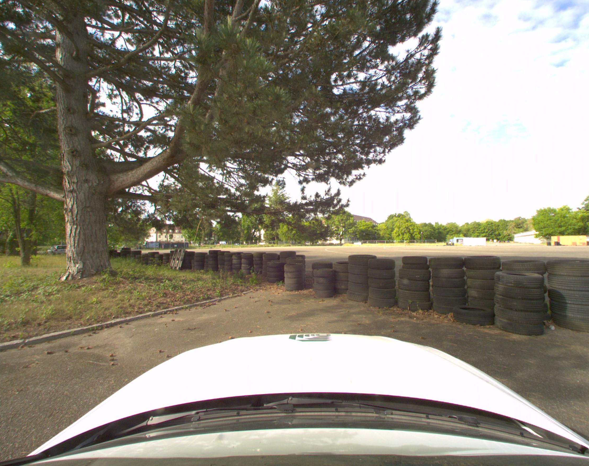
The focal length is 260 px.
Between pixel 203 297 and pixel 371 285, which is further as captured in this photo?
pixel 203 297

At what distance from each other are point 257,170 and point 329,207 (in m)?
7.91

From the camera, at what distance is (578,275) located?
3.84m

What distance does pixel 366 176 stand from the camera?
9.07m

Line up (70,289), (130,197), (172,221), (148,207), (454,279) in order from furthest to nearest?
(172,221)
(148,207)
(130,197)
(70,289)
(454,279)

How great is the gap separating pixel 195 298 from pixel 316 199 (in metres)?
6.37

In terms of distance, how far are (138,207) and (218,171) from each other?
12.1m

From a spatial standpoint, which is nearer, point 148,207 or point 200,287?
point 200,287

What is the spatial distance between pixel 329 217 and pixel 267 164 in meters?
6.28

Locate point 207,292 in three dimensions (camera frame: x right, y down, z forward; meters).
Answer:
(-2.34, 1.60, 7.04)

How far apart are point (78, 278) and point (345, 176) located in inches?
330

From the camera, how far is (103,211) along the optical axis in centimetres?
814

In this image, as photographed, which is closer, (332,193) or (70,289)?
(70,289)

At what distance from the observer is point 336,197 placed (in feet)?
37.8

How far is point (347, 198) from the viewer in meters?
10.0

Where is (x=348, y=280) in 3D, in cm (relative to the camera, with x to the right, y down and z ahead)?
(151, 131, 703)

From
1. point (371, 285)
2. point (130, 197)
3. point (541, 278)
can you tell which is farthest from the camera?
point (130, 197)

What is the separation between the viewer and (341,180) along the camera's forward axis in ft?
26.3

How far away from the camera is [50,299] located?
5836 millimetres

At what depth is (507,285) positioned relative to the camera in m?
3.95

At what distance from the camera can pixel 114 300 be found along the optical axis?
591 centimetres

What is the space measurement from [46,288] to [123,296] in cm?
202

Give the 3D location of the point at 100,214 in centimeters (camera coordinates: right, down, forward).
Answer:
(-580, -54, 797)
